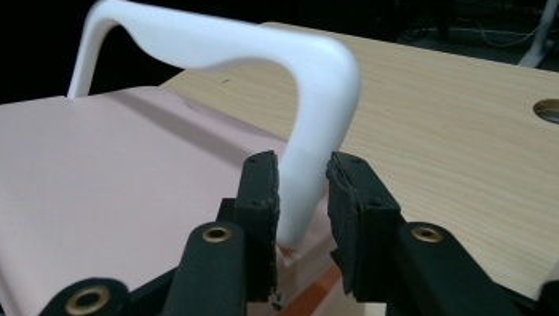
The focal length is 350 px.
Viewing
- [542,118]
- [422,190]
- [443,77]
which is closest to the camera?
[422,190]

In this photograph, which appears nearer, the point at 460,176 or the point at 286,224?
the point at 286,224

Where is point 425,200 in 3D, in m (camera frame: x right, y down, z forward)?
(0.145, 0.042, 0.346)

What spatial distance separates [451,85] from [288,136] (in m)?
0.233

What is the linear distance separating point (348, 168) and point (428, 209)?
0.919 ft

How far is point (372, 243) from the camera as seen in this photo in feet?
0.244

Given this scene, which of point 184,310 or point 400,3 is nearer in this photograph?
point 184,310

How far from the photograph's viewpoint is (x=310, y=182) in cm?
10.6

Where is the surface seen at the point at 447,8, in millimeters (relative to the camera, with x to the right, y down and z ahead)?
(729, -647, 1509)

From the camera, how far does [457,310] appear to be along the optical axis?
50 mm

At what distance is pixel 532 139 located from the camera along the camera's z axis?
0.379m

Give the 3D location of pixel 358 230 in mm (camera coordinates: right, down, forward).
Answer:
(17, 15, 74)

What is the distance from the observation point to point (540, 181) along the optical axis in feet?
1.115

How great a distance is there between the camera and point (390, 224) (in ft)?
0.240

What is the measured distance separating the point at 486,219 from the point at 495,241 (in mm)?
23

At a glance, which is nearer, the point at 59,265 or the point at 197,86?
the point at 59,265

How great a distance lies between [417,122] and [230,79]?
1.020 ft

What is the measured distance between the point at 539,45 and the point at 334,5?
0.869 m

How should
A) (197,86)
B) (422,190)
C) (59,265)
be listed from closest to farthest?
(59,265) → (422,190) → (197,86)

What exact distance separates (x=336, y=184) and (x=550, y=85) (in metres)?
0.487

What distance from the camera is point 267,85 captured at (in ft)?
1.816

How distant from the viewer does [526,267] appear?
283 mm

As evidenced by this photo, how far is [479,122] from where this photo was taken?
1.353ft
